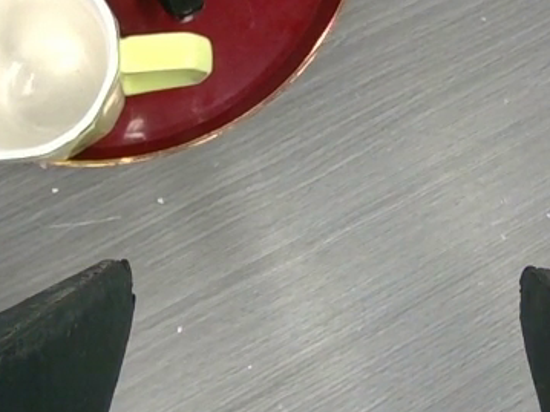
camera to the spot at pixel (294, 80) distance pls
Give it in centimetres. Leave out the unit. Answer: 36
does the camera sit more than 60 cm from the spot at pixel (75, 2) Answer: Nope
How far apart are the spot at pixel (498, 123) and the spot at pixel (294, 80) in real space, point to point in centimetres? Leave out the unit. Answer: 14
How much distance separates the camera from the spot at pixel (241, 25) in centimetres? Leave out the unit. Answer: 38
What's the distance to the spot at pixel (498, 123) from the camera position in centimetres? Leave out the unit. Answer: 40
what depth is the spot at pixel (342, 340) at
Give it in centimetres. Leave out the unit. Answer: 39
